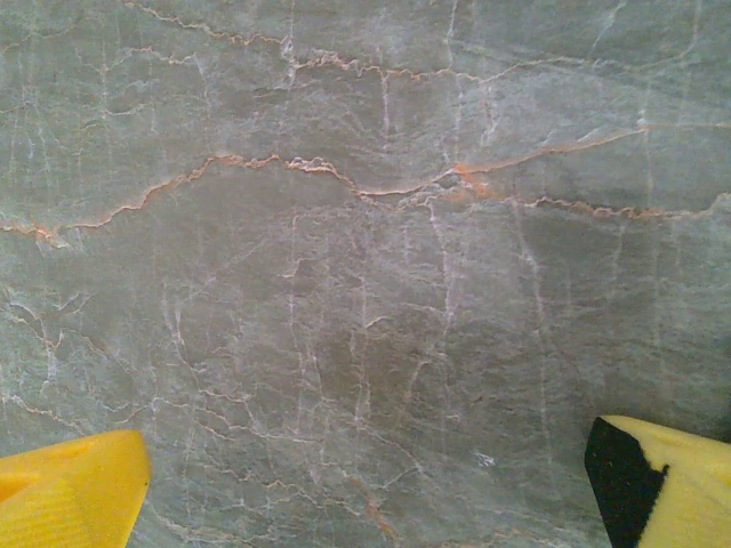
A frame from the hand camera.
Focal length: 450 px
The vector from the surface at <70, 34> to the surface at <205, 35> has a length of 6.3 centimetres.
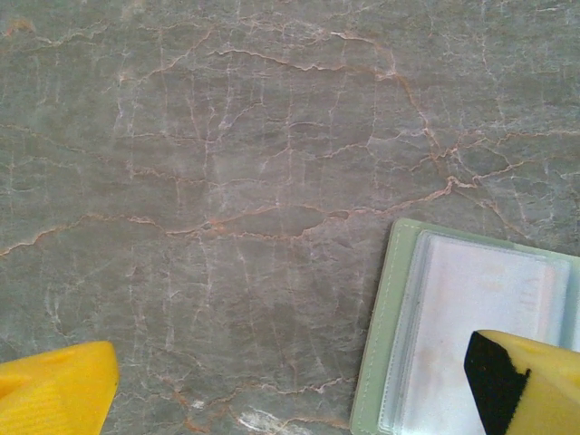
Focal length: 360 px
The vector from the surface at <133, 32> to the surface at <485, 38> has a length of 19.8 centimetres.
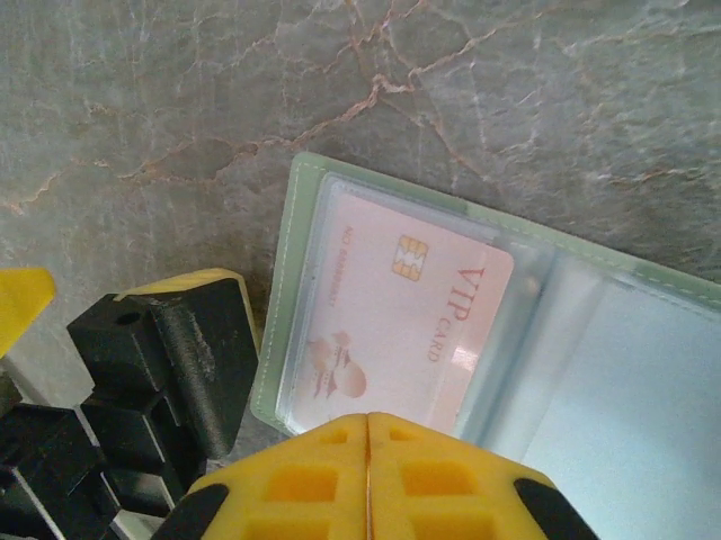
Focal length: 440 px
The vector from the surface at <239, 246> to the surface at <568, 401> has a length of 12.8 centimetres.
